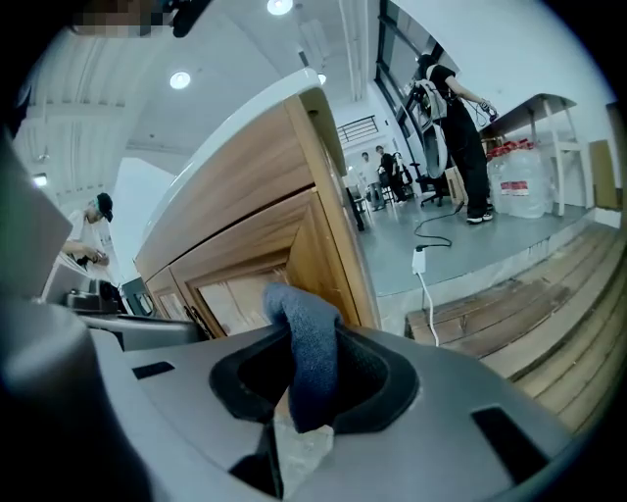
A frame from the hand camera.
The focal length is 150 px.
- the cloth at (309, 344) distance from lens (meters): 0.076
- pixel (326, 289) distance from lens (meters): 0.119
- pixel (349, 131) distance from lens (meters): 4.768
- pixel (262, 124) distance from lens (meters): 0.093
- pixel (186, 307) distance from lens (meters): 0.209
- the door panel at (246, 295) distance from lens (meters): 0.158
